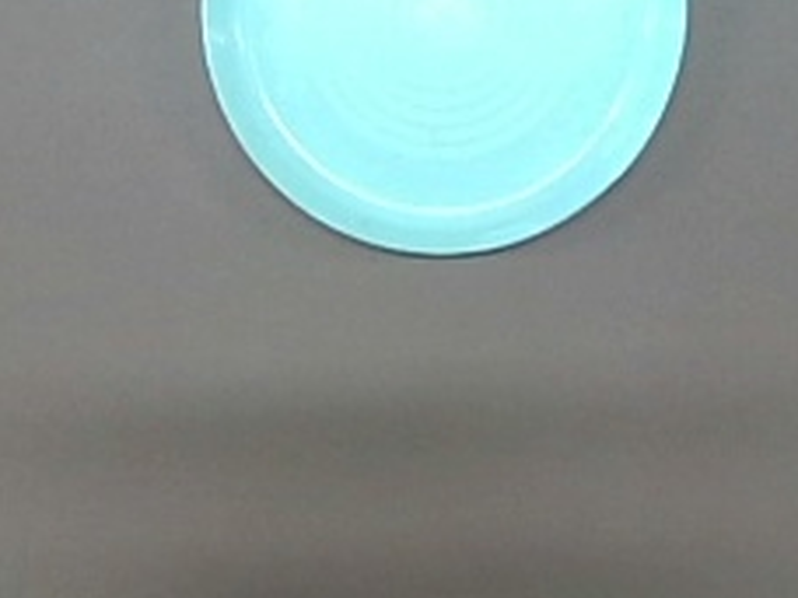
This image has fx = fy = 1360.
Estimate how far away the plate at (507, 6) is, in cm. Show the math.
Physical span ≈ 18.5 cm
Edges: (204, 6), (684, 6)
Span in pixels = 684 − 204 = 480 px
Depth = focal length × physical span ÷ span in pixels = 1360 × 18.5 ÷ 480 = 52.4 cm
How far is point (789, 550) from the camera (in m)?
0.560
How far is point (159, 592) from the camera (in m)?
0.577
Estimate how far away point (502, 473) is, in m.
0.562
